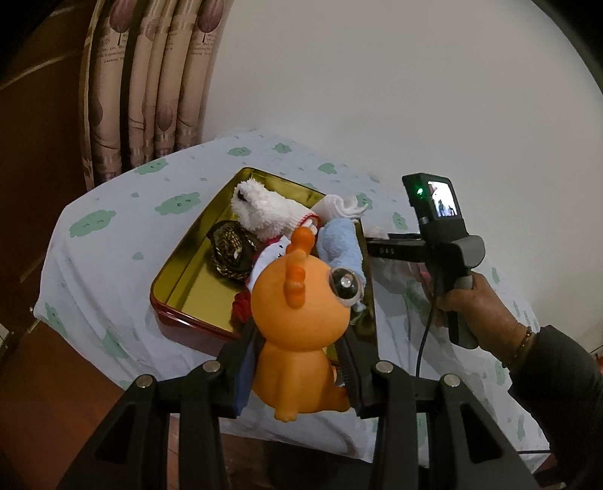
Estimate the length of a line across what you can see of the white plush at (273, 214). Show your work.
Physical size ~ 5.2 cm
Endpoints: (260, 239), (283, 196)
Size in pixels = sqrt((283 - 260)**2 + (239 - 196)**2) = 49 px
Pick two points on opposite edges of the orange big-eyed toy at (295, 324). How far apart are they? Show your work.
Physical size ~ 3.7 cm
Endpoints: (254, 320), (344, 329)
Size in pixels = sqrt((344 - 254)**2 + (329 - 320)**2) = 90 px
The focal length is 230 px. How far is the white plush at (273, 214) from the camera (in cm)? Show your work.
Depth = focal length * physical size / size in pixels = 230 * 5.2 / 49 = 24.4 cm
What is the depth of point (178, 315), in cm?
14.4
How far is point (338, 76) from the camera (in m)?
0.473
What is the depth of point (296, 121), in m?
0.601
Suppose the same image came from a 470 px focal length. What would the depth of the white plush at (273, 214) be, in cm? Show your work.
Depth = focal length * physical size / size in pixels = 470 * 5.2 / 49 = 49.9 cm
